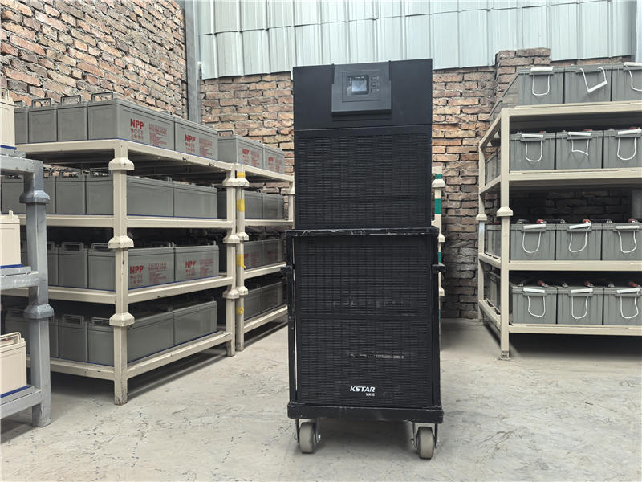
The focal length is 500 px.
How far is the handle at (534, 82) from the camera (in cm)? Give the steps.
Edges: (535, 75), (535, 96)
Actual span ≈ 11.9 cm
Apparent span = 96 − 75 = 21 px
Distance from the camera = focal length × actual span ÷ apparent span = 500 × 11.9 ÷ 21 = 283.3 cm
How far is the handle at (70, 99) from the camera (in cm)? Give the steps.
Edges: (60, 100), (82, 98)
Actual span ≈ 9.8 cm
Apparent span = √((82 − 60)² + (100 − 98)²) = 22 px
Distance from the camera = focal length × actual span ÷ apparent span = 500 × 9.8 ÷ 22 = 222.7 cm
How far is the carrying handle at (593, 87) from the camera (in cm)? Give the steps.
Edges: (580, 67), (589, 94)
Actual span ≈ 15.3 cm
Apparent span = √((589 − 580)² + (94 − 67)²) = 28 px
Distance from the camera = focal length × actual span ÷ apparent span = 500 × 15.3 ÷ 28 = 273.2 cm
